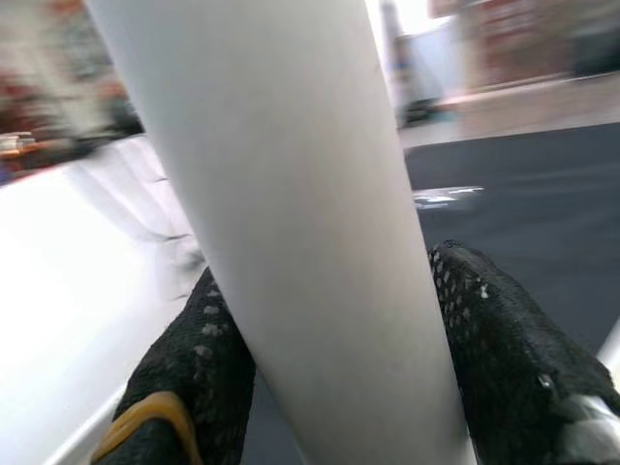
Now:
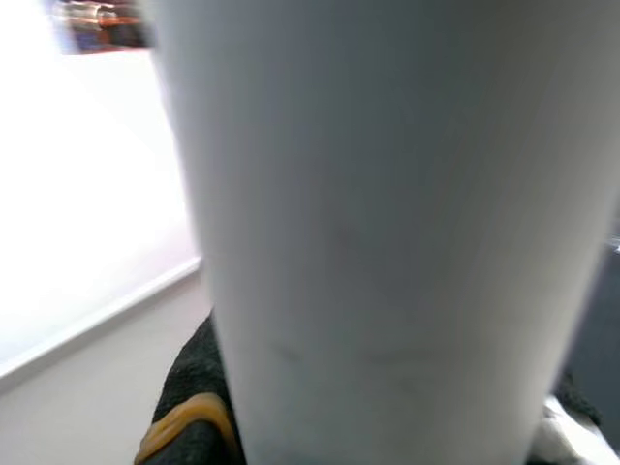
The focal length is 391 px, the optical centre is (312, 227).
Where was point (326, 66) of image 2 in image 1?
out of view
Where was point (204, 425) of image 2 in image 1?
on the gripper
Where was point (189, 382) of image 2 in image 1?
on the gripper
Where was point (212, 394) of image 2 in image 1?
on the gripper
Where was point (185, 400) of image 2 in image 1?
on the gripper
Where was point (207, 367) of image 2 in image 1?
on the gripper
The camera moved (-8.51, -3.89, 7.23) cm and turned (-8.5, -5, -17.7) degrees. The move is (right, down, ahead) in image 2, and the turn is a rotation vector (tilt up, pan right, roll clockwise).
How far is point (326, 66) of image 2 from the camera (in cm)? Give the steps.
Match in image 1: out of view, so can't triangulate
Estimated depth ≈ 4.3 cm
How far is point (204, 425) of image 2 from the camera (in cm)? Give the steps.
Match in image 1: it moves with the camera, so can't triangulate
Estimated depth ≈ 6.4 cm
